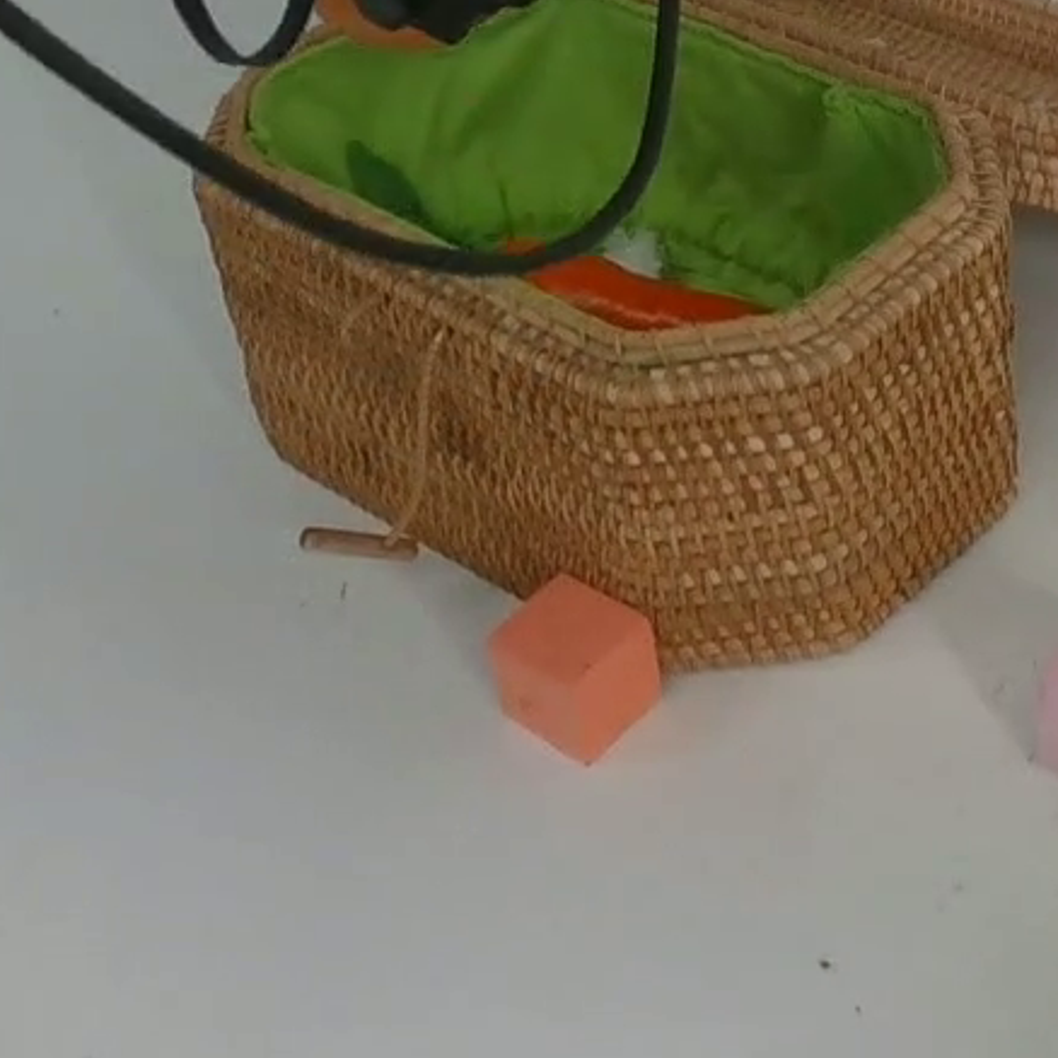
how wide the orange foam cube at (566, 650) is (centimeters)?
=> 5.0 centimeters
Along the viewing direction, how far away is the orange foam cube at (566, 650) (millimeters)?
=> 634 millimeters
